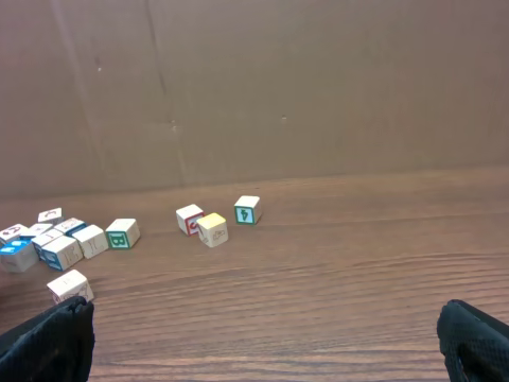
Always grabbing the leftmost remaining item in view, which of the green-F cube at (x=248, y=205) or the pale cube at (x=90, y=237) gets picked second?
the green-F cube

If the pale cube at (x=90, y=237) were slid straight toward the green-F cube at (x=248, y=205), would it move right or left across the image?
right

